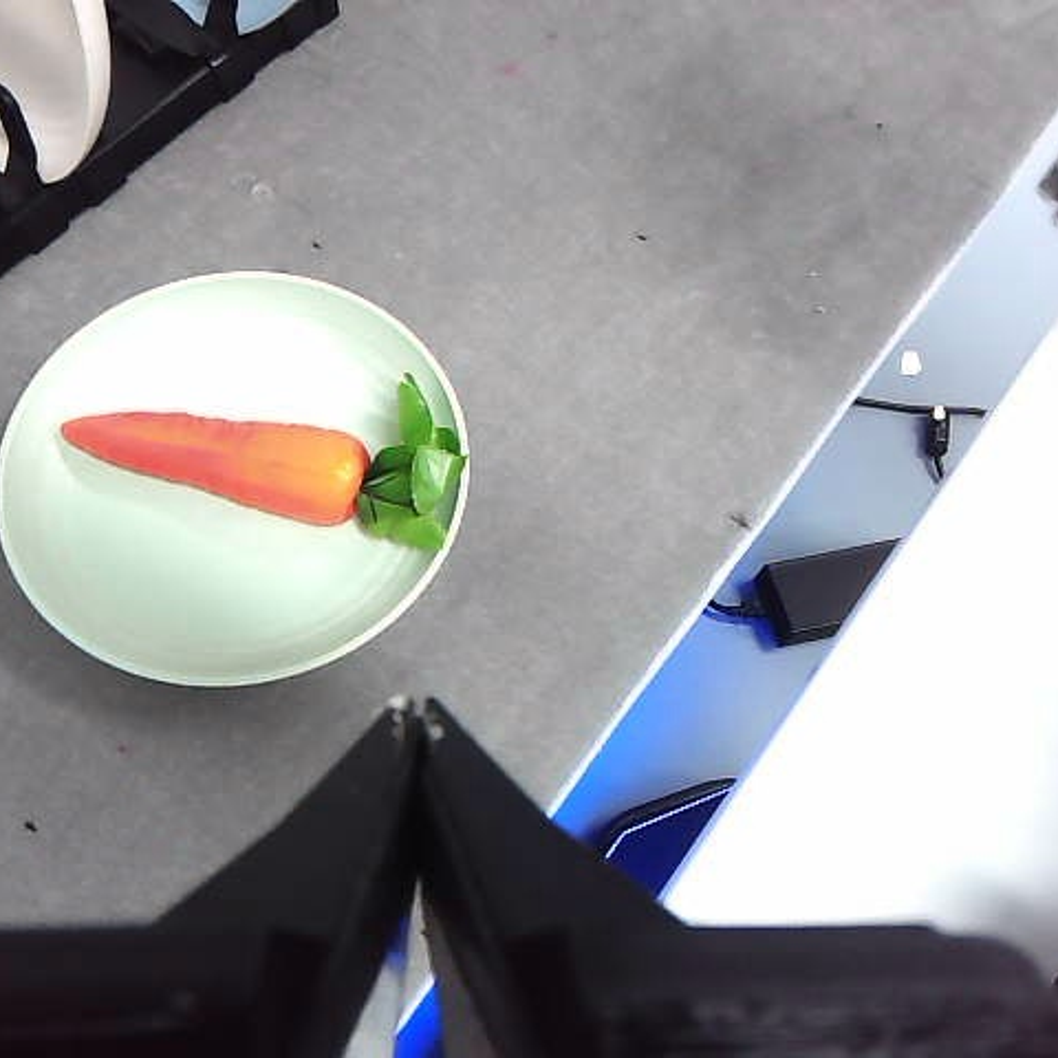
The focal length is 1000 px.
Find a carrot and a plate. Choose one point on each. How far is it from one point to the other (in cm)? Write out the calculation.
Carrot: at (283, 468), depth: about 42.0 cm
Plate: at (186, 585), depth: about 42.9 cm
Gap across the image: about 6.5 cm
Depth gap = 42.9 - 42.0 = 0.9 cm
Total distance = sqrt(gap across the image^2 + depth gap^2) = sqrt(6.5^2 + 0.9^2) = 6.6 cm
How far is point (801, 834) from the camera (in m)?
0.377
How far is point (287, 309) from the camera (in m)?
0.469
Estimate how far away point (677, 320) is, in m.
0.491
